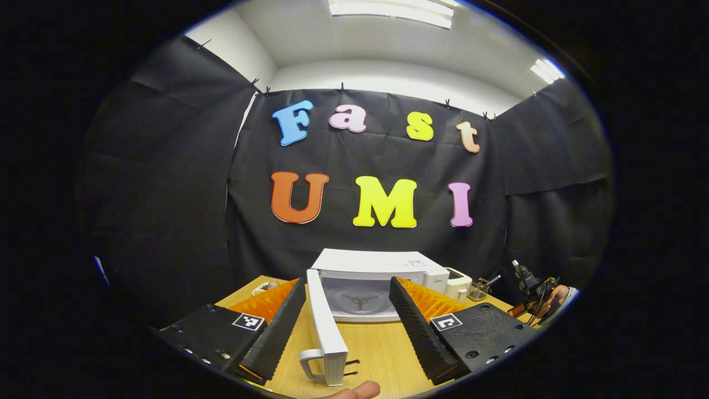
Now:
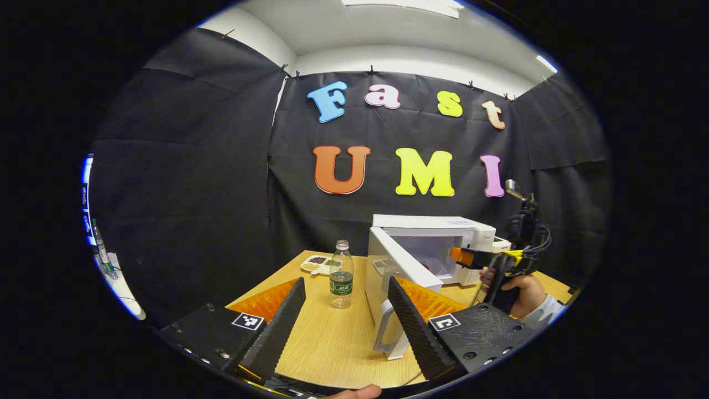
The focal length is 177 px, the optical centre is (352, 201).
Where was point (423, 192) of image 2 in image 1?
[382, 223]
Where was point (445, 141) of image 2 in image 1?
[411, 167]
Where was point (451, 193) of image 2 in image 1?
[412, 224]
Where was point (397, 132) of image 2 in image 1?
[359, 158]
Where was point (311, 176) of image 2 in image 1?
[268, 203]
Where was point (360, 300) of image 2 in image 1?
[300, 334]
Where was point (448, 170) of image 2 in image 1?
[412, 200]
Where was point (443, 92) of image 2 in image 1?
[415, 113]
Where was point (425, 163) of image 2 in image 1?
[387, 192]
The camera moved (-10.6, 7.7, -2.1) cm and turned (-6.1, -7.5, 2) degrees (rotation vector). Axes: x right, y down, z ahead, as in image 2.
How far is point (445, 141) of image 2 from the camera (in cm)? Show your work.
Match in image 1: (411, 167)
Lens distortion: too large to triangulate
Depth ≈ 86.8 cm
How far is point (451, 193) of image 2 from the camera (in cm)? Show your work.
Match in image 1: (412, 224)
Lens distortion: too large to triangulate
Depth ≈ 85.4 cm
